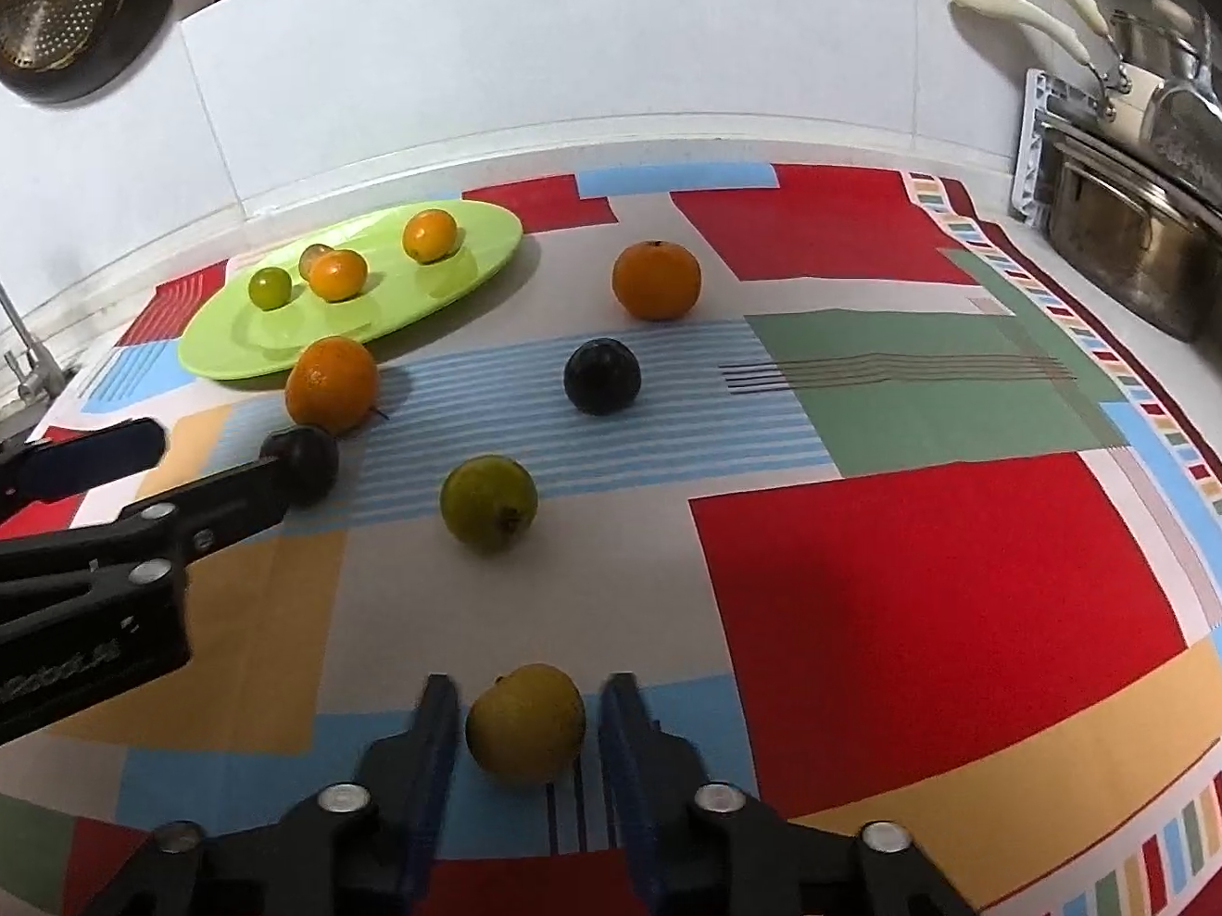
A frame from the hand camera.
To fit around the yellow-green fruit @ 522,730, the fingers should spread 26 mm.
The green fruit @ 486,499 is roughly 28 mm across.
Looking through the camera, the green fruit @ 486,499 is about 157 mm away.
